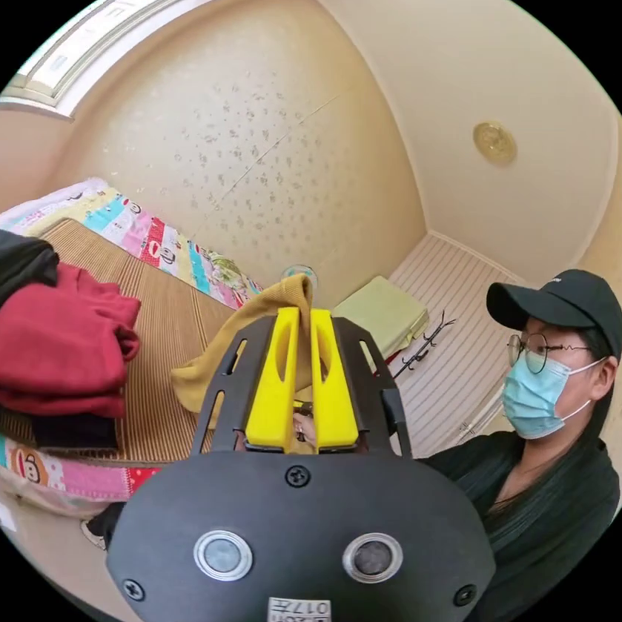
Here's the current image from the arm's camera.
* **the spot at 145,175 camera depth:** 3.3 ft
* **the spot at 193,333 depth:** 2.3 ft
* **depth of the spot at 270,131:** 4.3 ft
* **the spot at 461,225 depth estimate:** 8.2 ft
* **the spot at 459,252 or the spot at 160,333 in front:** the spot at 160,333
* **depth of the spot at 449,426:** 7.0 ft
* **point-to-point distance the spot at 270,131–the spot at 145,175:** 3.3 ft
